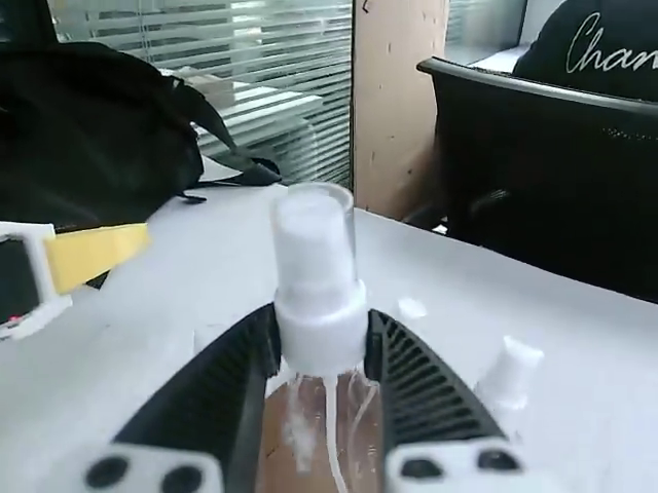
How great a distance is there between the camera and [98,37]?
26.70 inches

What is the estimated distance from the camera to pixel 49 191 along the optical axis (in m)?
0.473

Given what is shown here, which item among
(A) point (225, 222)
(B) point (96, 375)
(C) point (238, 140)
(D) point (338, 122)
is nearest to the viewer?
(B) point (96, 375)

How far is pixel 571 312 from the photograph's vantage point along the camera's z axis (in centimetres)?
43.7

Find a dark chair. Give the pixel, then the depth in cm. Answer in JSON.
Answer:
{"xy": [555, 154], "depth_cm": 49.1}

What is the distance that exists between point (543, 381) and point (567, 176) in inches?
9.47

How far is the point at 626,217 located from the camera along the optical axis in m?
0.490

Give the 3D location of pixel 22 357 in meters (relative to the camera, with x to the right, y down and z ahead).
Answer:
(-0.265, 0.092, 0.386)

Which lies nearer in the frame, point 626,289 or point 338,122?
point 626,289

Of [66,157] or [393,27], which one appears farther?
[393,27]

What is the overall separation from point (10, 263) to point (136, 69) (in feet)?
1.495

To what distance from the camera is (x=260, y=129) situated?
962 mm

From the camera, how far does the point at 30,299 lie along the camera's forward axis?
0.624 feet

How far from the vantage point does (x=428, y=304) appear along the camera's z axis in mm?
445

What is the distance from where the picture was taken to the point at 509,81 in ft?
1.522

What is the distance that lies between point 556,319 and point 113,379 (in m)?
0.386

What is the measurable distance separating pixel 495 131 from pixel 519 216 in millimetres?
122

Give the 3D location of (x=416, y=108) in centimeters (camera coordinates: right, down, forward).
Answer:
(20.3, -36.9, 123.4)
